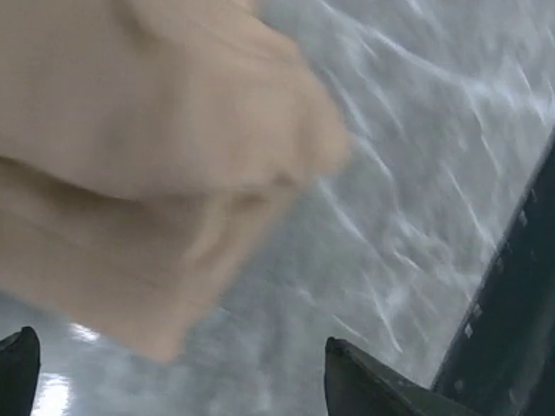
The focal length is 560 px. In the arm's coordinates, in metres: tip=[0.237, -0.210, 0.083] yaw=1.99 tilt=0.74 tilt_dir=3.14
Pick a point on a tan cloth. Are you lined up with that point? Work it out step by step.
Tan cloth: pixel (77, 117)
Going straight down, the gripper lands at: (122, 290)
Gap right in the image ≈ -0.015 m
Gap up in the image ≈ 0.065 m
Image right, in the arm's axes = (cos(yaw), sin(yaw)) = (cos(1.99), sin(1.99)) = (-0.407, 0.913)
Image up, in the arm's axes = (-sin(yaw), cos(yaw)) = (-0.913, -0.407)
Move = gap right × image right + gap up × image up = -0.015 × (-0.407, 0.913) + 0.065 × (-0.913, -0.407) = (-0.053, -0.040) m
Target = tip + move = (0.237, -0.210) + (-0.053, -0.040) = (0.184, -0.250) m
Length of the move = √((-0.053)² + (-0.040)²) = 0.066 m
Lined up (within 0.02 m)? 0.066 ≥ 0.02, so no
